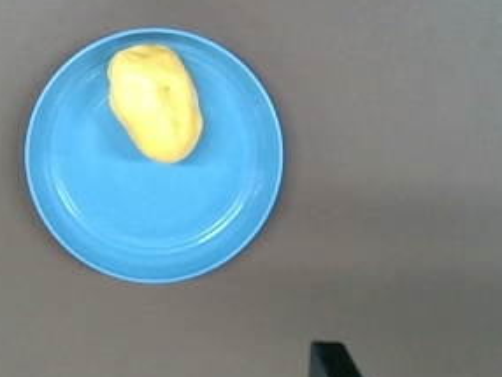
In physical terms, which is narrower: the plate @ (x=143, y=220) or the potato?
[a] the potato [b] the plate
[a]

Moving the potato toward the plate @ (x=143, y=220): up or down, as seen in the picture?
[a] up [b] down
[b]

